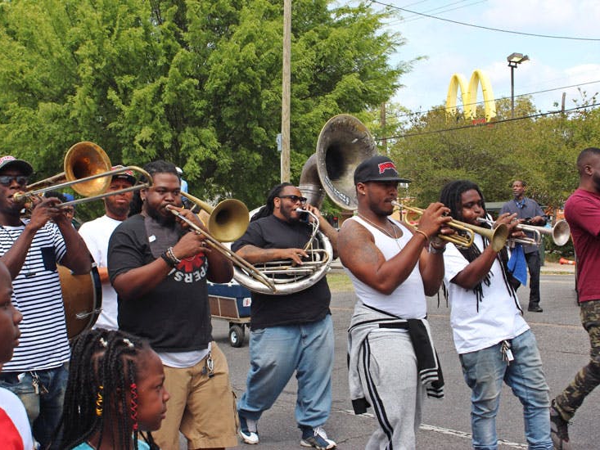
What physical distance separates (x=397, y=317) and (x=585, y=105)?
26736mm

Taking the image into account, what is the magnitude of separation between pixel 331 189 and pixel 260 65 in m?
11.4

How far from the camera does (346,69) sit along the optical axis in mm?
18686

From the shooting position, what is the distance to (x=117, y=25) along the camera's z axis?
16.1 m

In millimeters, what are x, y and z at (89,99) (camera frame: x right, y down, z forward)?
(-4511, -2694, 16012)

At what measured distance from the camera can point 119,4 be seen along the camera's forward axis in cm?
1636

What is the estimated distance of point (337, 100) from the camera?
1828 cm

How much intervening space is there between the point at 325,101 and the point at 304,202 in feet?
41.2

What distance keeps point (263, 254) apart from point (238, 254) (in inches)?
8.6

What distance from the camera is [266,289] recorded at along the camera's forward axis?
5.26m

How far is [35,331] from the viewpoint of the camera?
3.67 m

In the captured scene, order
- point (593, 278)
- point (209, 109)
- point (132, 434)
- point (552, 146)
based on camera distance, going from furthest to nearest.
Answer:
point (552, 146), point (209, 109), point (593, 278), point (132, 434)

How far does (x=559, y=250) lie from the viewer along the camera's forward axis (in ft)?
83.5

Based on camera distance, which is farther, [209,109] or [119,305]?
[209,109]

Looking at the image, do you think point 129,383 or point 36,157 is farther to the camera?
point 36,157

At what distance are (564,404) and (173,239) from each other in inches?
111

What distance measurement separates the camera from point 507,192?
3027 cm

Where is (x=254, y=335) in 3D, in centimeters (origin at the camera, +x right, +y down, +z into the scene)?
(-33, 81, 544)

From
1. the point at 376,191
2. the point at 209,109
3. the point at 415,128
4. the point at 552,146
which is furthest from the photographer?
the point at 415,128

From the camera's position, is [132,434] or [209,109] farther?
[209,109]

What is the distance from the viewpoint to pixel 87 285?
14.0ft

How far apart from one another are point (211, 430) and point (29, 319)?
1.10 meters

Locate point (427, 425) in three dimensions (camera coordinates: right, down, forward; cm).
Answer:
(96, 151, 566)
